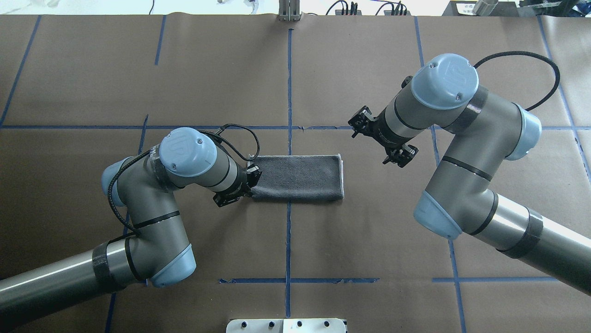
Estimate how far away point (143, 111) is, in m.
0.906
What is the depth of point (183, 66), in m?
0.966
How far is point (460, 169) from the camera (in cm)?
46.8
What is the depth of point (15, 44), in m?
0.983
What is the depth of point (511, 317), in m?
0.732
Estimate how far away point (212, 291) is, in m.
0.745
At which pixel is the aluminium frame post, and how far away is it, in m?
(288, 10), 0.992 m
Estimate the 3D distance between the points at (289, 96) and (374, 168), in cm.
31.6
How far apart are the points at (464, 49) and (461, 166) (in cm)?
69.4
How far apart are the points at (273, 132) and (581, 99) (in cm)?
89.8
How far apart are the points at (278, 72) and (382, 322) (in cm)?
71.9
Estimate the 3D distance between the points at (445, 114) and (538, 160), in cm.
59.8
